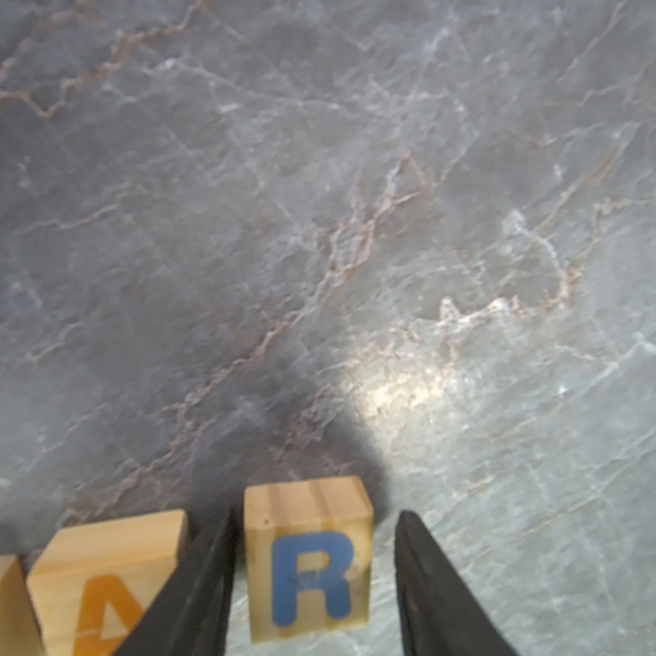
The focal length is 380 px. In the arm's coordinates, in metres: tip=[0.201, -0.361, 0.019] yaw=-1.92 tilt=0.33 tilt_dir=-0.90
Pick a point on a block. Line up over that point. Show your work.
Block: at (308, 521)
Going straight down, the gripper lands at: (301, 536)
Error right in the image ≈ 0.000 m
Error up in the image ≈ 0.012 m
Image right, in the arm's axes = (cos(yaw), sin(yaw)) = (cos(-1.92), sin(-1.92)) = (-0.342, -0.940)
Image up, in the arm's axes = (-sin(yaw), cos(yaw)) = (0.940, -0.342)
Move = error right · image right + error up · image up = 0.000 · (-0.342, -0.940) + 0.012 · (0.940, -0.342) = (0.011, -0.004) m
Goal = tip + move = (0.201, -0.361) + (0.011, -0.004) = (0.212, -0.365) m
Length of the move = √(0.011² + (-0.004)²) = 0.012 m
Lined up to begin with (within 0.02 m)? 0.012 < 0.02, so yes
